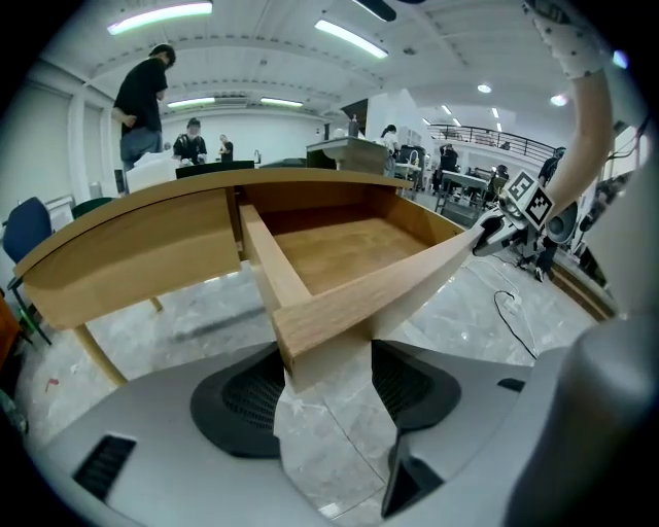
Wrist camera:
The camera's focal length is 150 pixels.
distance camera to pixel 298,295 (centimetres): 7.4
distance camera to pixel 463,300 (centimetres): 63.7
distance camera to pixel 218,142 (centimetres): 351.2
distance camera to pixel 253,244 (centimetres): 11.9
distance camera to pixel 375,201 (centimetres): 39.8
